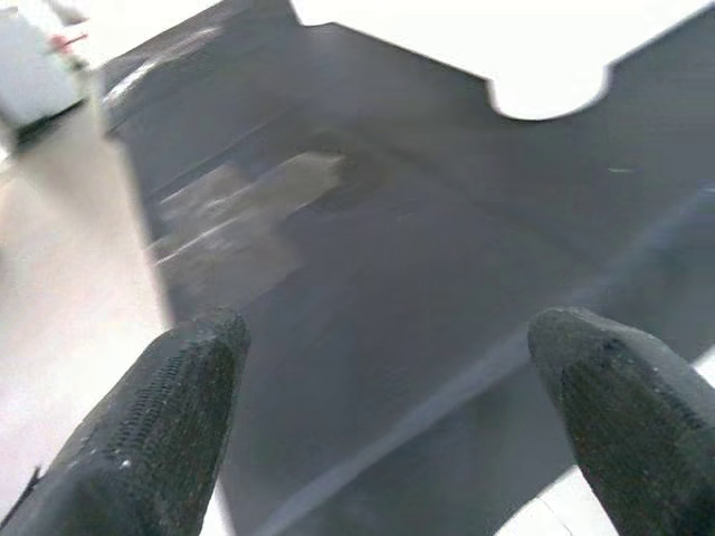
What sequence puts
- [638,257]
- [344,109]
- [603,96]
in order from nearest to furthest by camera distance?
[638,257]
[603,96]
[344,109]

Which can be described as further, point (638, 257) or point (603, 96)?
point (603, 96)

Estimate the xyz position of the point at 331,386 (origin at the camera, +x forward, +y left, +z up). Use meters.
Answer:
(0.176, 0.011, -0.047)

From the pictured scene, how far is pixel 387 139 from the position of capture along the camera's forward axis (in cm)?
27.1

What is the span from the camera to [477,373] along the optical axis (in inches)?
6.33

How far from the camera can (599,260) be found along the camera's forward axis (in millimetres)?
172

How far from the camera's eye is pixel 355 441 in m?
0.16

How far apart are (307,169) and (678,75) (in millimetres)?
199

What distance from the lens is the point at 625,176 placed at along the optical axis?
0.629 feet

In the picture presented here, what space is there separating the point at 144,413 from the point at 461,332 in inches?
5.08

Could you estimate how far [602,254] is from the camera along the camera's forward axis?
173 millimetres

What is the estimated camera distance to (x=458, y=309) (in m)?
0.18

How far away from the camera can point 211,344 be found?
0.258 ft

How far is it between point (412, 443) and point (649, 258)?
11.1 cm

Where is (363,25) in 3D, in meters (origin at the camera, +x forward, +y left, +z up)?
(0.396, -0.003, 0.210)

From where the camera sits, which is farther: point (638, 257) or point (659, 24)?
point (659, 24)

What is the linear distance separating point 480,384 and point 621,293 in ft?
0.20

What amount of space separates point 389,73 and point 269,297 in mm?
199

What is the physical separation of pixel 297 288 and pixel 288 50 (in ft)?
1.04

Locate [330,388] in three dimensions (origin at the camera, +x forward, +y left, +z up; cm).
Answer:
(17.5, 1.1, -4.7)

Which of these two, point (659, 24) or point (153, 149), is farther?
point (153, 149)

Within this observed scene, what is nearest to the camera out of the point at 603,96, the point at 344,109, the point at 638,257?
the point at 638,257

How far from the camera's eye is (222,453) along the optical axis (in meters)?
0.08
